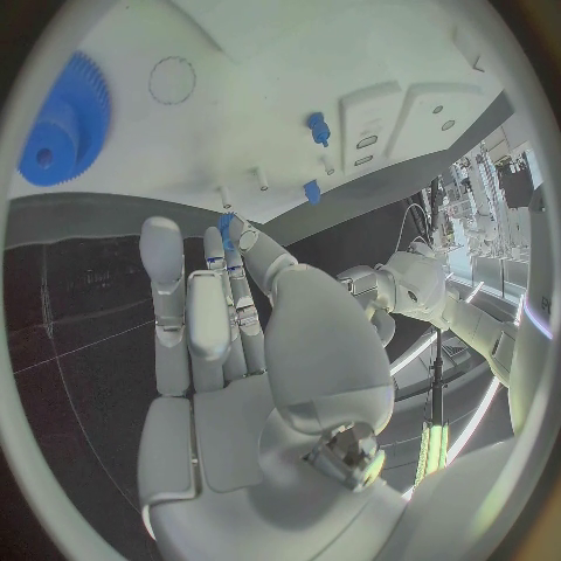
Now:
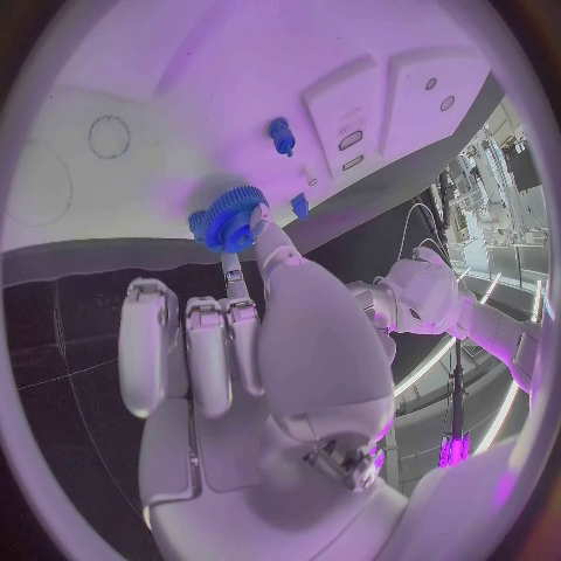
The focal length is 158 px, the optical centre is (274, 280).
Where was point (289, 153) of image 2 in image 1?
[325, 144]
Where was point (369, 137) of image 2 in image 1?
[381, 142]
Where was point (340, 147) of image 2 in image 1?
[357, 146]
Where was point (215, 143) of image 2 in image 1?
[263, 121]
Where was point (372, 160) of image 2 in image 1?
[378, 160]
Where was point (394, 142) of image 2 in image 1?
[400, 148]
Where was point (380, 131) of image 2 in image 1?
[390, 138]
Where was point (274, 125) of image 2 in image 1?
[313, 118]
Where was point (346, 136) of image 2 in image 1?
[365, 138]
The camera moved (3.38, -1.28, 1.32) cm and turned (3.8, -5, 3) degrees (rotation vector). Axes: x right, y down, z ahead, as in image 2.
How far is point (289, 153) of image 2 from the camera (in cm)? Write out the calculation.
Match in image 1: (325, 144)
Lens distortion: too large to triangulate
Depth ~ 9.0 cm
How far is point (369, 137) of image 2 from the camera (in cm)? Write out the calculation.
Match in image 1: (381, 142)
Lens distortion: too large to triangulate
Depth ~ 11.1 cm
